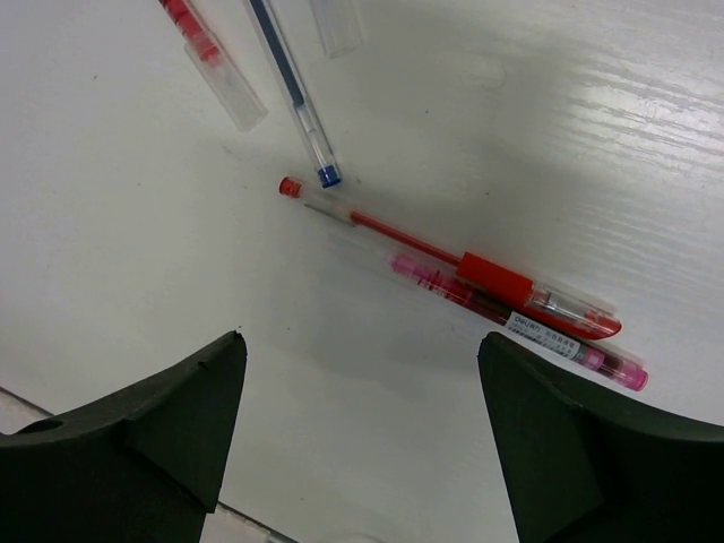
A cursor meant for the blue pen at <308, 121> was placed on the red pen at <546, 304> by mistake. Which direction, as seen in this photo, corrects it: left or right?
left
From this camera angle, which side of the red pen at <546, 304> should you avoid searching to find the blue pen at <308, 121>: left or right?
right
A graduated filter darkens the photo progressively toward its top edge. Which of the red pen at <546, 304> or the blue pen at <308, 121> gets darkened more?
the blue pen
